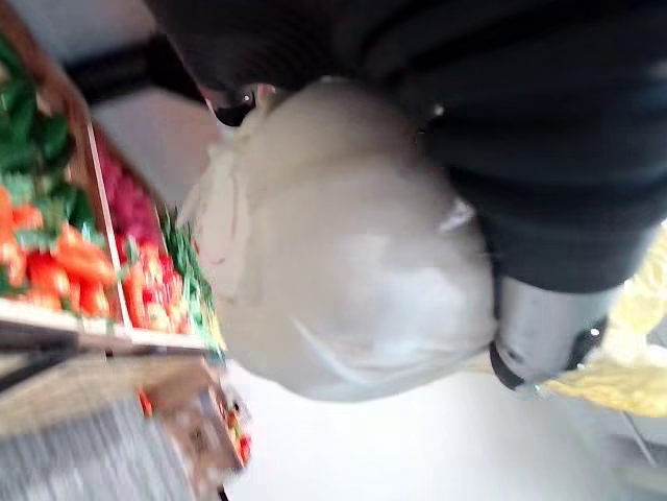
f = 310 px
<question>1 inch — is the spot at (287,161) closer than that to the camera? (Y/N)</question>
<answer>N</answer>
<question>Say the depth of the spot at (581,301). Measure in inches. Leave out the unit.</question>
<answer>2.7</answer>
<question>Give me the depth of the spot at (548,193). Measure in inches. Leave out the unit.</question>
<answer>2.2</answer>
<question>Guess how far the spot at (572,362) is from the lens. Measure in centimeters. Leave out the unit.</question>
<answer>7.9</answer>
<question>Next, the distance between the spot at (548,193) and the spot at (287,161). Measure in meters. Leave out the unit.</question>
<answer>0.054</answer>
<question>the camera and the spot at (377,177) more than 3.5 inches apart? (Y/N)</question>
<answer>N</answer>
